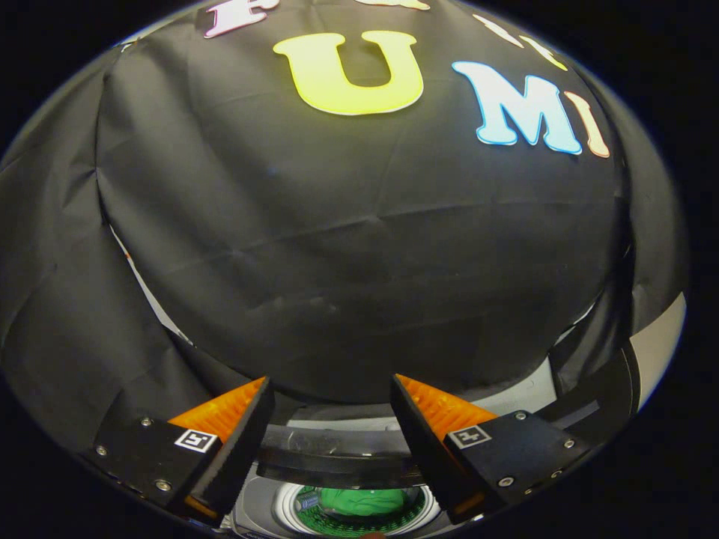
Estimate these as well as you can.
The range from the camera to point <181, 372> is 45.2 centimeters.
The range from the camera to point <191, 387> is 46.6 centimeters.
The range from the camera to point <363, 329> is 66.9 centimeters.
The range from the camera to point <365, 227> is 54.2 centimeters.
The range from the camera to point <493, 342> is 76.4 centimeters.
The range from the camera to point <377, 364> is 74.5 centimeters.
